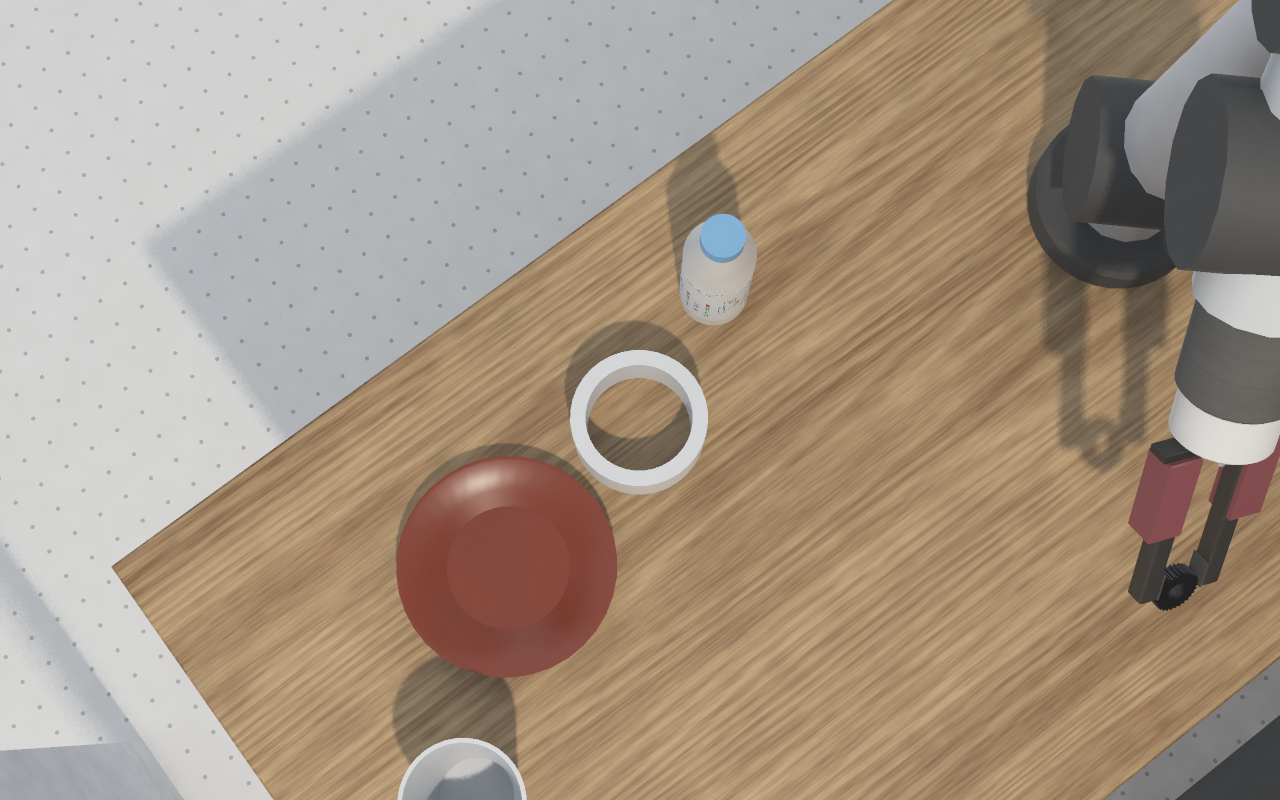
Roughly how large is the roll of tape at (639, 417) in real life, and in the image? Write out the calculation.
Actual span ≈ 10.2 cm
Opposite edges: (639, 350), (639, 493)
Apparent span = 493 - 350 = 143 px
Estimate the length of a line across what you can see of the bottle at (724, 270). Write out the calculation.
Actual span ≈ 4.8 cm
Opposite edges: (682, 260), (751, 277)
Apparent span = sqrt((751 - 682)^2 + (277 - 260)^2) = 71 px
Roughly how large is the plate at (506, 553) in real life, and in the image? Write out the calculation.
Actual span ≈ 15.7 cm
Opposite edges: (506, 456), (506, 676)
Apparent span = 676 - 456 = 220 px
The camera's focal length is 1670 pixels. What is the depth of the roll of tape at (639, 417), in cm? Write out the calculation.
Depth = focal length * actual span / apparent span = 1670 * 10.2 / 143 = 119.1 cm
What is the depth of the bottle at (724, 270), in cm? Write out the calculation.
Depth = focal length * actual span / apparent span = 1670 * 4.8 / 71 = 112.9 cm
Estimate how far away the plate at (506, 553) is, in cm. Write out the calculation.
Depth = focal length * actual span / apparent span = 1670 * 15.7 / 220 = 119.2 cm
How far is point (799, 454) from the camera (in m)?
1.223
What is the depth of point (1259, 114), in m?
0.807
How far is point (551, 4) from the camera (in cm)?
213.3
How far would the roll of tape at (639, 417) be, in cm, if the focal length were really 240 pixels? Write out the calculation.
Depth = focal length * actual span / apparent span = 240 * 10.2 / 143 = 17.1 cm
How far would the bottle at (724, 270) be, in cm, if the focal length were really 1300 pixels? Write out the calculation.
Depth = focal length * actual span / apparent span = 1300 * 4.8 / 71 = 87.9 cm
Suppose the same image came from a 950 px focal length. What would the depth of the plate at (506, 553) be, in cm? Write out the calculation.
Depth = focal length * actual span / apparent span = 950 * 15.7 / 220 = 67.8 cm
